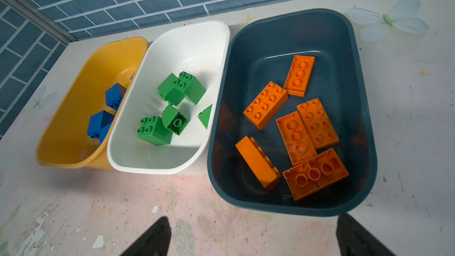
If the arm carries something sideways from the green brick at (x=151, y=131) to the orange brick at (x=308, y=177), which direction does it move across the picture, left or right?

Right

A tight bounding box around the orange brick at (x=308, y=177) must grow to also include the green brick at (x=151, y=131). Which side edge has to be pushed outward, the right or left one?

Left

